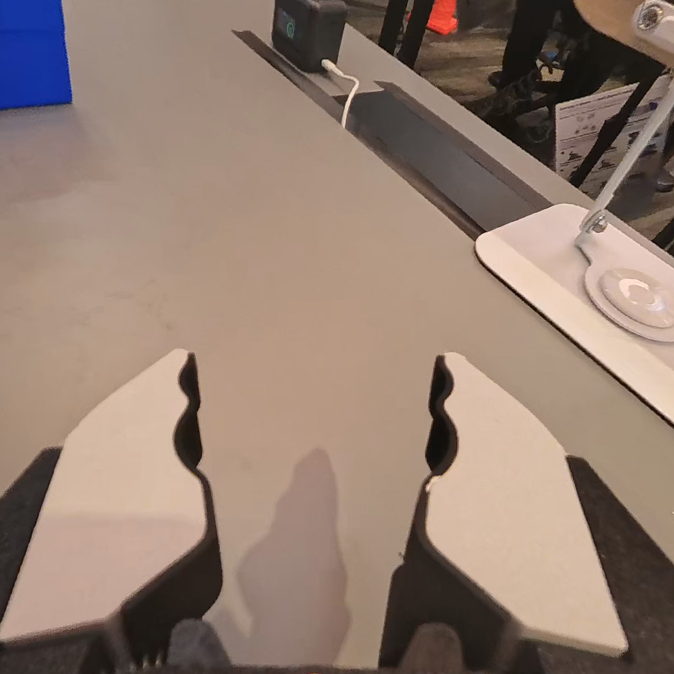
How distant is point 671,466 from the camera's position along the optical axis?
276 mm

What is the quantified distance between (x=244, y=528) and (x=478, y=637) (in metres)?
0.154

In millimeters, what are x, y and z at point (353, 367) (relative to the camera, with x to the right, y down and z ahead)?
(9, 21, 273)

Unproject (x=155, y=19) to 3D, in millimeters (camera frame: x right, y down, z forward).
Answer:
(-199, -336, 536)

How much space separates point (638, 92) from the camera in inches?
43.04

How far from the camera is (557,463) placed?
0.286 ft

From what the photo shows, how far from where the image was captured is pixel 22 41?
0.341m

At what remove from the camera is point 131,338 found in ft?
0.822

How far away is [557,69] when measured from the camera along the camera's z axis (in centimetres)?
256.5

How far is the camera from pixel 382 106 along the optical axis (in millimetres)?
519

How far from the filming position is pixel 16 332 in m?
0.236

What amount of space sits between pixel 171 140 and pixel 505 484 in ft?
1.291

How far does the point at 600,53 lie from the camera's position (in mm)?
2011

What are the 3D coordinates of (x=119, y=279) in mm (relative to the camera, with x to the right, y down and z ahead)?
(-132, -32, 277)
